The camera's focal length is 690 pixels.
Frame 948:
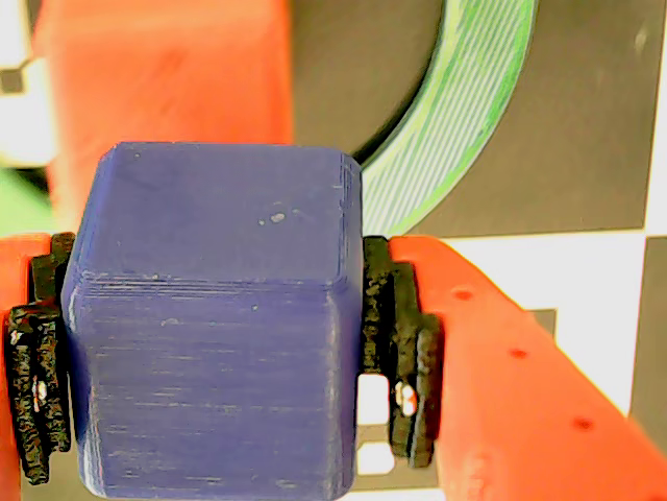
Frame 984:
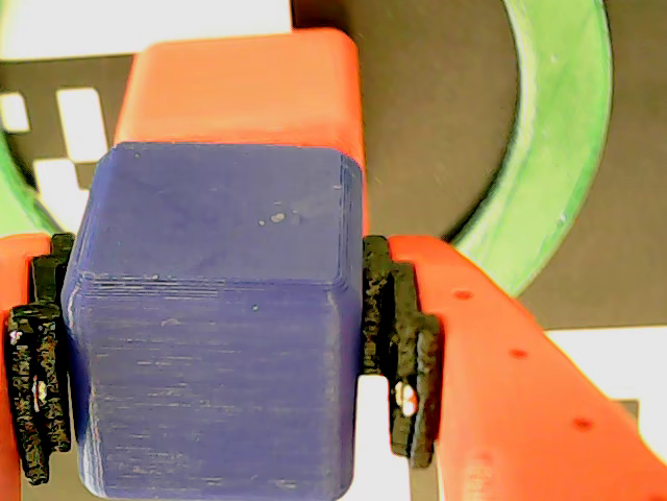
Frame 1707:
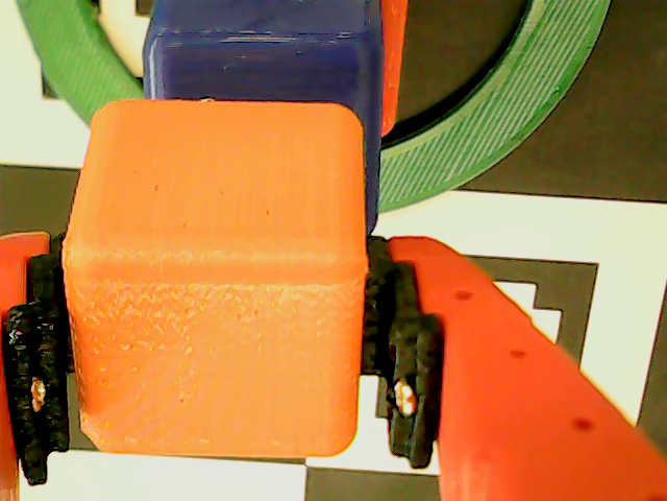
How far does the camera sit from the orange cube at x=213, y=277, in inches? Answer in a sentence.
The z-distance from the camera to the orange cube at x=213, y=277 is 4 in.
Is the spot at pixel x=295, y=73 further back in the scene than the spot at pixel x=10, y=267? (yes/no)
Yes
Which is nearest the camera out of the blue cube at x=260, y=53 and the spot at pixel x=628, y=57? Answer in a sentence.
In the comparison between the blue cube at x=260, y=53 and the spot at pixel x=628, y=57, the closer to the camera is the blue cube at x=260, y=53.
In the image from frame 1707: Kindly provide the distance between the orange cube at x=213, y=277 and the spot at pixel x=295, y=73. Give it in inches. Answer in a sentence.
Taking depth into account, the orange cube at x=213, y=277 and the spot at pixel x=295, y=73 are 2 in apart.
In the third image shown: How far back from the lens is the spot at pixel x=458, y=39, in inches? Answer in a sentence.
Looking through the camera, the spot at pixel x=458, y=39 is about 8 in away.
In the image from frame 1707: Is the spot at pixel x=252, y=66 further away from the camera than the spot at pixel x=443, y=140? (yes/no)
No
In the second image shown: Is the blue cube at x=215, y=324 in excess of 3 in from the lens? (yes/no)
Yes
